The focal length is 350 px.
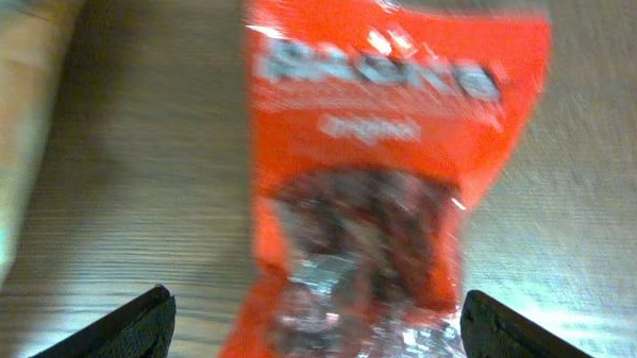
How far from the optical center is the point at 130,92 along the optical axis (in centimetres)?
15.2

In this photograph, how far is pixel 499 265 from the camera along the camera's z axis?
15.3 centimetres

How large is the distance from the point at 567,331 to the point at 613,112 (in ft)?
0.327

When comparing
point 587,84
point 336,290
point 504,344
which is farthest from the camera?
point 587,84

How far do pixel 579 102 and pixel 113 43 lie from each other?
8.11 inches

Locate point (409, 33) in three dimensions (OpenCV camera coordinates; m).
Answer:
(0.037, -0.059, 0.140)

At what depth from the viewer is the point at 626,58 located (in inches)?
5.84

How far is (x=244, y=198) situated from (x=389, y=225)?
0.065m

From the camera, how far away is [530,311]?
15.4 cm

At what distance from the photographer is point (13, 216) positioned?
5.47 inches

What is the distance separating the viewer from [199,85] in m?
0.152

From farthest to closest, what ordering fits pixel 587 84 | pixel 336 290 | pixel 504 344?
pixel 587 84 > pixel 336 290 > pixel 504 344

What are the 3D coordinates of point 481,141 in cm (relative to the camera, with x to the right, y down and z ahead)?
(6.9, -1.6, 14.7)

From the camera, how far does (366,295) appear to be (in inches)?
5.01

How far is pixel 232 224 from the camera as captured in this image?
15.4 centimetres

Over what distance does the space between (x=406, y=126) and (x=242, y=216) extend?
3.16 inches

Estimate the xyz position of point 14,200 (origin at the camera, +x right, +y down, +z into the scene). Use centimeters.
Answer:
(-12.2, 0.9, 13.6)

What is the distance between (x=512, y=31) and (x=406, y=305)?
0.121m

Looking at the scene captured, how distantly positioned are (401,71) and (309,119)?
0.136ft

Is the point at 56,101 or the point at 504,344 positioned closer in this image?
the point at 504,344

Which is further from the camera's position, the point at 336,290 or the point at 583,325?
the point at 583,325

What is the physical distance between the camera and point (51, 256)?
0.514 feet

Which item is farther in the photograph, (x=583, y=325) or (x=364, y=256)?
(x=583, y=325)
